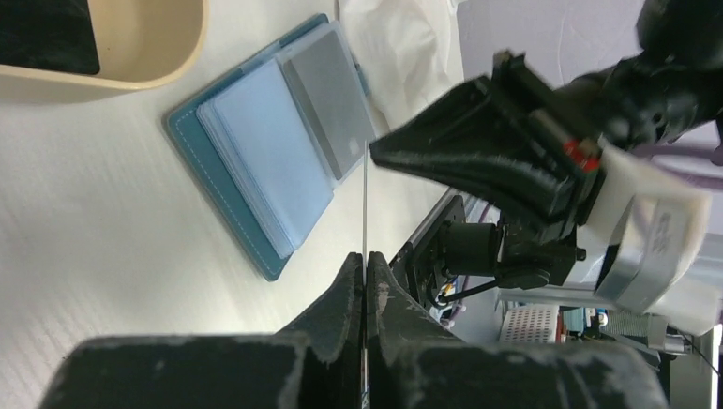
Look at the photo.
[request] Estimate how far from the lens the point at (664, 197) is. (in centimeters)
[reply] Around 17.6 cm
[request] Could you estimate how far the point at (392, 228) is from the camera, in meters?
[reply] Around 0.385 m
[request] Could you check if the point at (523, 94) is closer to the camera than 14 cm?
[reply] No
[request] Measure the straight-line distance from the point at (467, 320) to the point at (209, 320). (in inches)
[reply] Around 18.8 in
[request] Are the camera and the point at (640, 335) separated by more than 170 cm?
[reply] No
